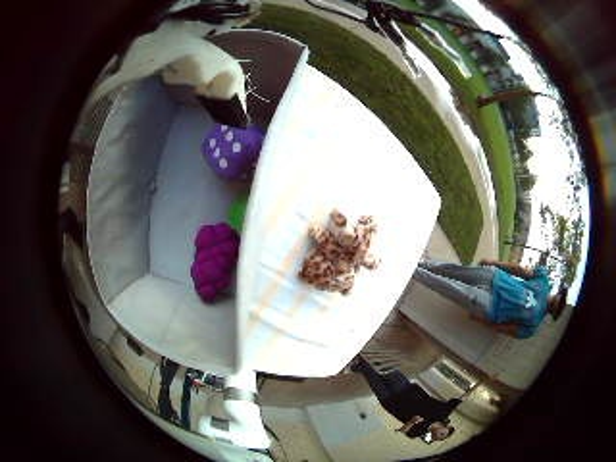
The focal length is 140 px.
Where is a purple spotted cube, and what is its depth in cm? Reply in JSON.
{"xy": [230, 149], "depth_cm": 13.1}
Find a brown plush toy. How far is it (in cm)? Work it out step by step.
Position in the image: (330, 266)
Endpoints: (315, 247), (374, 258)
Apparent size = √((374 − 315)² + (258 − 247)²) = 60 px
Real size ≈ 9.5 cm
Depth = focal length × real size / apparent size = 140 × 9.5 / 60 = 22.2 cm
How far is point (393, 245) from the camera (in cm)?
33.3
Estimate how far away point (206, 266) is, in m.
0.151
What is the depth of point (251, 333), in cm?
23.1
